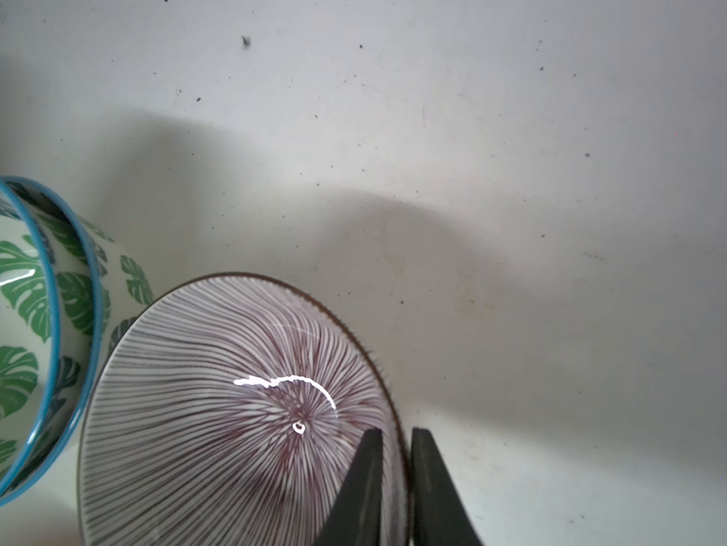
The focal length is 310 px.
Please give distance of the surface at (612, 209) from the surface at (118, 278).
20.5 centimeters or so.
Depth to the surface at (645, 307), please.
The camera is 11.2 centimeters from the surface at (645, 307).
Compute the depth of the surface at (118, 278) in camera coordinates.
13.4 centimeters from the camera.
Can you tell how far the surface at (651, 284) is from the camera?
Somewhere near 11.2 centimeters.
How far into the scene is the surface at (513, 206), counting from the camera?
Around 12.9 centimeters.
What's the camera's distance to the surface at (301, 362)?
It's about 12.9 centimeters away.
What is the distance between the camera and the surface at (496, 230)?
13.0 centimeters.
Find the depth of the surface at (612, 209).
Depth: 11.8 centimeters.
